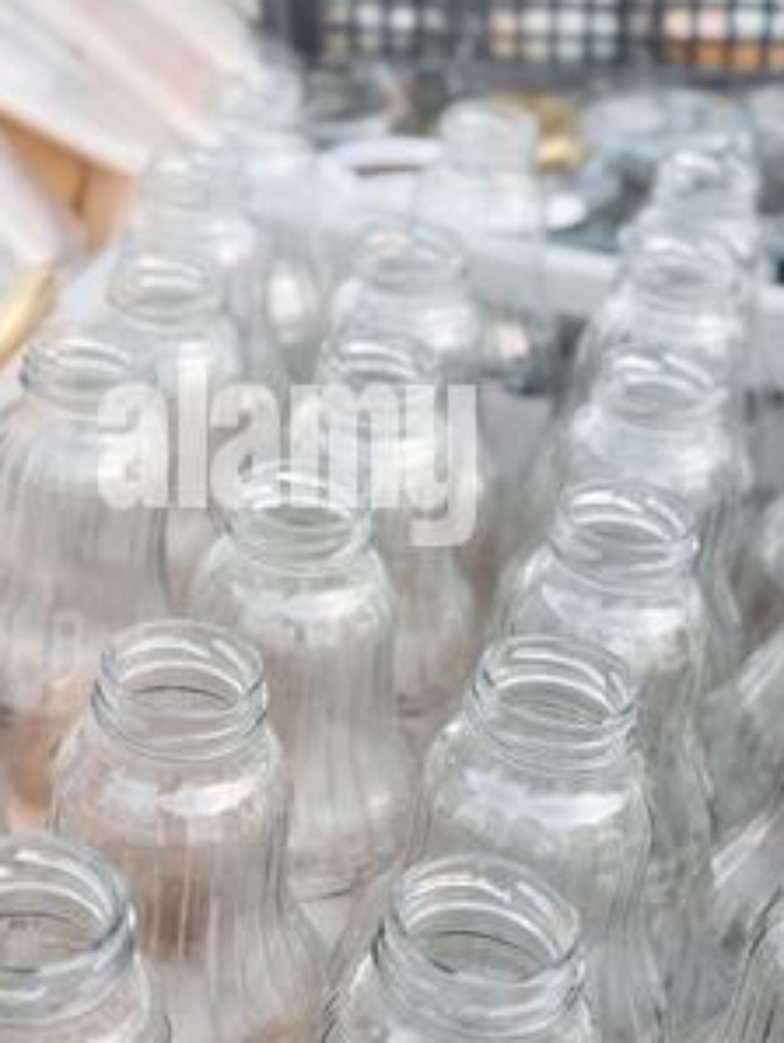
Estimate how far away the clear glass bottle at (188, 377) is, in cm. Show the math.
Endpoints: (118, 259), (196, 568)
Actual size ≈ 10.3 cm
Size in the image = sqrt((196 - 118)^2 + (568 - 259)^2) = 319 px
Focal length ≈ 1950 px
Distance = focal length * actual size / size in the image = 1950 * 10.3 / 319 = 63.0 cm
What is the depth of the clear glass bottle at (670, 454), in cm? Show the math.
Endpoints: (711, 375), (711, 682)
Actual size ≈ 9.5 cm
Size in the image = 682 - 375 = 307 px
Distance = focal length * actual size / size in the image = 1950 * 9.5 / 307 = 60.3 cm
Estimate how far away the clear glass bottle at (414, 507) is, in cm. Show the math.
Endpoints: (325, 342), (469, 670)
Actual size ≈ 10.7 cm
Size in the image = sqrt((469 - 325)^2 + (670 - 342)^2) = 358 px
Distance = focal length * actual size / size in the image = 1950 * 10.7 / 358 = 58.3 cm
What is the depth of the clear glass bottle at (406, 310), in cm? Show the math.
Endpoints: (386, 226), (480, 574)
Actual size ≈ 12.7 cm
Size in the image = sqrt((480 - 386)^2 + (574 - 226)^2) = 360 px
Distance = focal length * actual size / size in the image = 1950 * 12.7 / 360 = 68.8 cm
